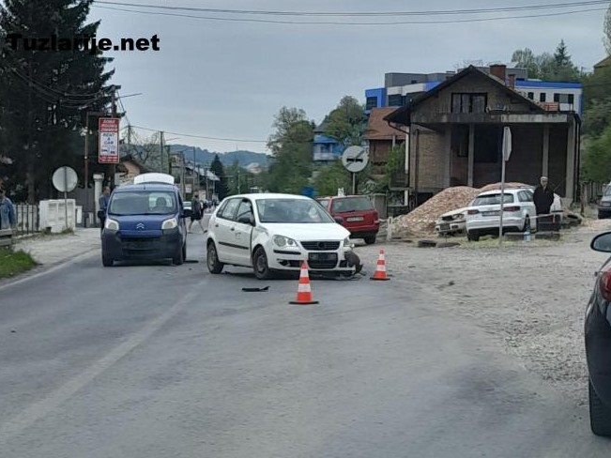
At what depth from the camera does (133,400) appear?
7.10m

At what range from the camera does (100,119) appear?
163 feet

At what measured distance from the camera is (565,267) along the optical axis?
17.6 meters

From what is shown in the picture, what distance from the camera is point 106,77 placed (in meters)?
60.5

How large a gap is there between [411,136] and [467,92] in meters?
3.85

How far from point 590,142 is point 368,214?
35965 millimetres

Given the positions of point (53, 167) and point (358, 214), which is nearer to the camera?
point (358, 214)

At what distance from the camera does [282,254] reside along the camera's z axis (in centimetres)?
1608

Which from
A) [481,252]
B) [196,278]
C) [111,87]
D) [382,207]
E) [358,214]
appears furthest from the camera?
[111,87]

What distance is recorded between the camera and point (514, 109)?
4665cm

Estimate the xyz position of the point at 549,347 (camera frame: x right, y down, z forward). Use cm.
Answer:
(260, 126, 958)

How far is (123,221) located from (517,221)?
11.5 meters

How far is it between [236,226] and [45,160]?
43.0 meters

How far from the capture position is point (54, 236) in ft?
113

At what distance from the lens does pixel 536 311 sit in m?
12.3

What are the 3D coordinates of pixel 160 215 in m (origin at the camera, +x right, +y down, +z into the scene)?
(-3.32, -0.31, 20.72)

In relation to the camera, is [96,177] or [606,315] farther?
[96,177]

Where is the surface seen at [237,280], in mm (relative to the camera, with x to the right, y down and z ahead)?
(-1277, 967, 17052)

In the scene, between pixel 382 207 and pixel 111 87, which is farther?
pixel 111 87

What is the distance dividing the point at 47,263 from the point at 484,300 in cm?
1232

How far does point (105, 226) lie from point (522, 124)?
27.9 m

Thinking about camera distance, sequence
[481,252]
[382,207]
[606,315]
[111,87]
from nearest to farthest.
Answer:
1. [606,315]
2. [481,252]
3. [382,207]
4. [111,87]

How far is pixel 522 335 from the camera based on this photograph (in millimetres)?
10475
